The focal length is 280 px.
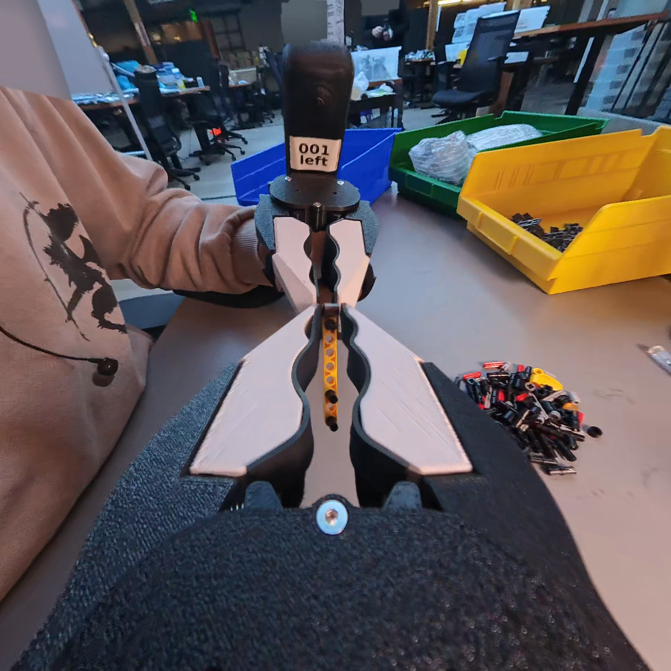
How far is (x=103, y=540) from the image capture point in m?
0.052

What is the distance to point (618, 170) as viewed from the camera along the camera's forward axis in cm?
42.4

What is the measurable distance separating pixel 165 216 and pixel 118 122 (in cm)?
358.4

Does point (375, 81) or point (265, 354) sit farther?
point (375, 81)

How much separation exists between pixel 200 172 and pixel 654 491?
4.515 metres

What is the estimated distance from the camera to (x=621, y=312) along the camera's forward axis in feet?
0.942

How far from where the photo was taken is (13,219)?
19.3 centimetres

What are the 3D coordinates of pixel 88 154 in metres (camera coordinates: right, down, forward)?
(-0.256, -0.188, 0.293)

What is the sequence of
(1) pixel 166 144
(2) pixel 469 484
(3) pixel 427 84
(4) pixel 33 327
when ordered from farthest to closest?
(3) pixel 427 84
(1) pixel 166 144
(4) pixel 33 327
(2) pixel 469 484

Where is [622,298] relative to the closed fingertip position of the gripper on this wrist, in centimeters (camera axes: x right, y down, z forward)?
(30.7, -2.5, 14.8)

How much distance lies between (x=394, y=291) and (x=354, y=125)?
2.713 m

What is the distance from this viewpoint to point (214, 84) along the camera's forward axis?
387.6 centimetres

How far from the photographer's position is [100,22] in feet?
15.155

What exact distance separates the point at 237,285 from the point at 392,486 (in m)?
0.315

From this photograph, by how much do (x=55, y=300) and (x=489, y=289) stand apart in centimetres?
41.1

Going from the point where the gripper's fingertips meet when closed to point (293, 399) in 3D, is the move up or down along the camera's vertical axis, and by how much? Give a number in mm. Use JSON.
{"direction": "down", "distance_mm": 33}

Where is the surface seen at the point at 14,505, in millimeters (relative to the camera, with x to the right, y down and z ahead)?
(-188, 100, 165)

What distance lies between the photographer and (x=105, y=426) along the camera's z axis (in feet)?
0.733

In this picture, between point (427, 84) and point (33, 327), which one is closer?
point (33, 327)

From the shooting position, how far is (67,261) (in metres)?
0.229

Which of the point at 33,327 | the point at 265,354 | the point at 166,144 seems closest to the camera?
the point at 265,354

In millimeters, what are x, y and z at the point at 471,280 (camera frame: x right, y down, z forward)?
(168, -68, 349)

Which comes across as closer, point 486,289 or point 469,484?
point 469,484

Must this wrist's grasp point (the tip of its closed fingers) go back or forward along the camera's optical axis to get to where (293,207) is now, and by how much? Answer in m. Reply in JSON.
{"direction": "forward", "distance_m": 0.060}

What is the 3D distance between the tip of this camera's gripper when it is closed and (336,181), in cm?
14.6

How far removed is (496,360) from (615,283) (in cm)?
19.9

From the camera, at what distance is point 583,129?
0.450 meters
